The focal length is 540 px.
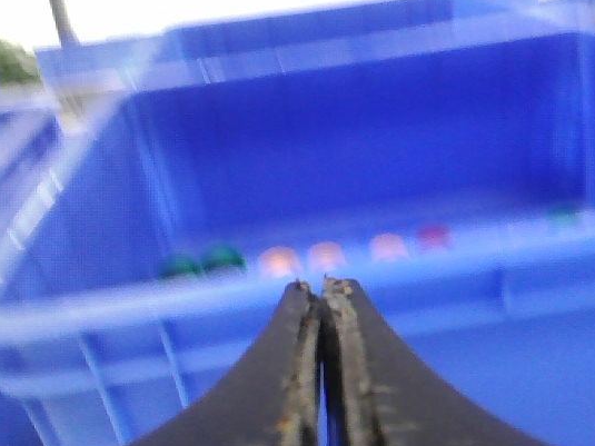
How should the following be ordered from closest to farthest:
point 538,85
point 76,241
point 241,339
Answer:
point 241,339, point 76,241, point 538,85

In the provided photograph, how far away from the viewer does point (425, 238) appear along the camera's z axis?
1.656ft

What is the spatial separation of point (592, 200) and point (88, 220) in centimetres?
43.5

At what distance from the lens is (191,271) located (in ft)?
1.49

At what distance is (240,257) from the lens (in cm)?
45.6

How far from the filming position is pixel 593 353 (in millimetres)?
241

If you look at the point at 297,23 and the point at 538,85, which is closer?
the point at 538,85

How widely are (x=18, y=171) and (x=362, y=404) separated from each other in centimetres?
36.5

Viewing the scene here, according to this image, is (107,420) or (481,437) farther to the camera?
(107,420)

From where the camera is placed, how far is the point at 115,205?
39.4 cm

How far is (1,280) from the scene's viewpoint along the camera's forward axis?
0.783 feet

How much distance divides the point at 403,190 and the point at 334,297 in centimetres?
44.5

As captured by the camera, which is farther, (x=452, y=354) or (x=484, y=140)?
(x=484, y=140)

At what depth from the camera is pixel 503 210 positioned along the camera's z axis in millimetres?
531

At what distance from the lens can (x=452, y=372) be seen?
0.24 meters

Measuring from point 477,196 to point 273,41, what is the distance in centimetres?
40.0

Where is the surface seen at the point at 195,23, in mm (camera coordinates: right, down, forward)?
(-145, -282, 767)

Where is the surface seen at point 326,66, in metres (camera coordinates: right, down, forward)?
(0.025, -0.138, 0.472)

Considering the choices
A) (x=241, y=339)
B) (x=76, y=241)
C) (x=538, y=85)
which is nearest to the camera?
(x=241, y=339)

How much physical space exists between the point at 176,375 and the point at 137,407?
0.087ft

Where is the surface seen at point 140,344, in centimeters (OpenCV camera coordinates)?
(-5.9, 4.6, 21.3)

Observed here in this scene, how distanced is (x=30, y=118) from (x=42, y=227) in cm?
18.8

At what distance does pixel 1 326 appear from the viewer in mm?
208
